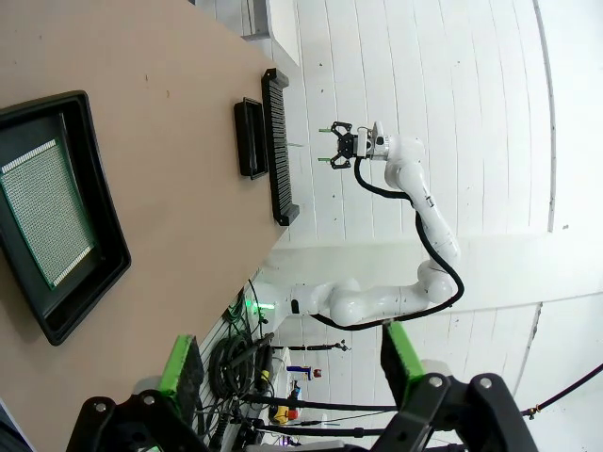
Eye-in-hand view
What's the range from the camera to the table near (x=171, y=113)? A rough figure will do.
47 cm.
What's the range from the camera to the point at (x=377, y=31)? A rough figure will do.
191 cm.
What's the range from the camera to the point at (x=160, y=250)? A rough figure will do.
44 cm.
